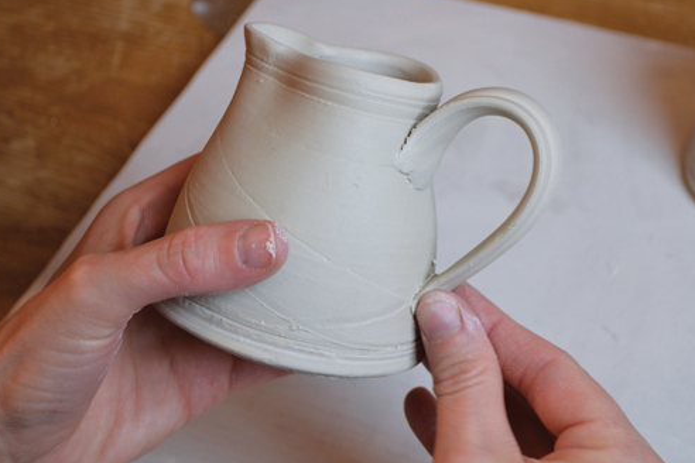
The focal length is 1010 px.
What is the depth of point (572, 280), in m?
0.39
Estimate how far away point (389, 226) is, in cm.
29.0
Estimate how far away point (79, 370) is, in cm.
28.7
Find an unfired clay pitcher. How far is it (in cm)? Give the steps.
Location: (342, 202)
Edge pixels: (263, 360), (410, 61)
Span in pixels = √((410 - 263)² + (360 - 61)²) = 333 px
Real span ≈ 9.5 cm
Distance from the camera = focal length × real span / span in pixels = 1010 × 9.5 / 333 = 28.8 cm
